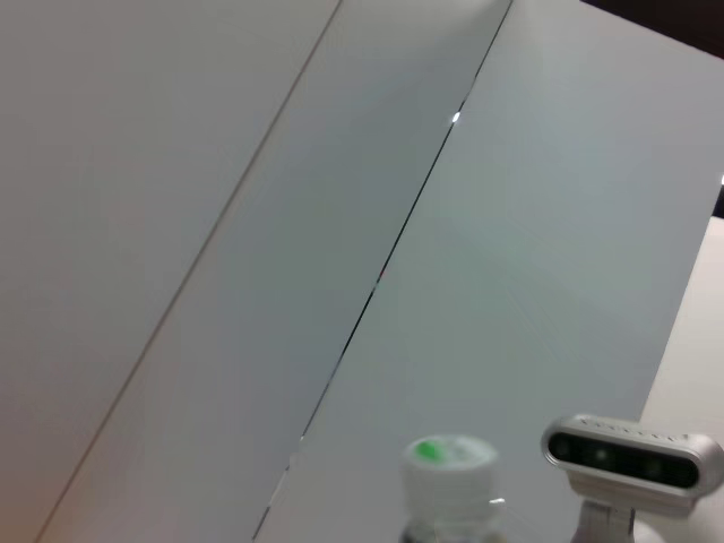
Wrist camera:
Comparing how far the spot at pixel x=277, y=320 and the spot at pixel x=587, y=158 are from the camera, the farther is the spot at pixel x=587, y=158.
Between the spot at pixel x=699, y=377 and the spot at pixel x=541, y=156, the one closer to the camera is the spot at pixel x=541, y=156.
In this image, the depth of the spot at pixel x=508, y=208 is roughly 39.5 inches.
